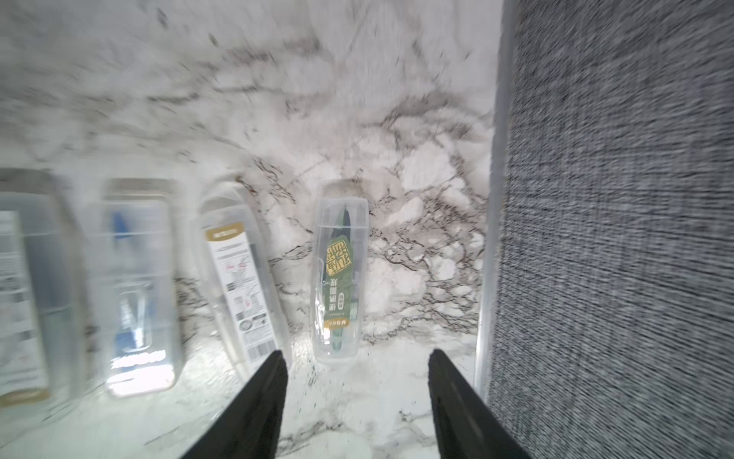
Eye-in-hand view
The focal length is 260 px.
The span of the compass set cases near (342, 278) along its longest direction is 13.6 cm.
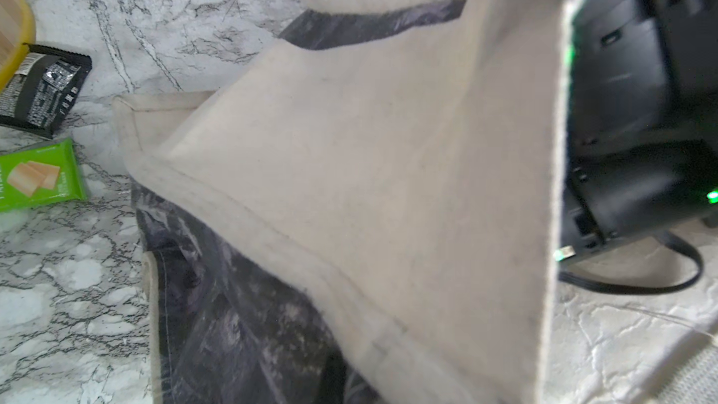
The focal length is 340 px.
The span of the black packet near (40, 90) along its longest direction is 7.1 cm.
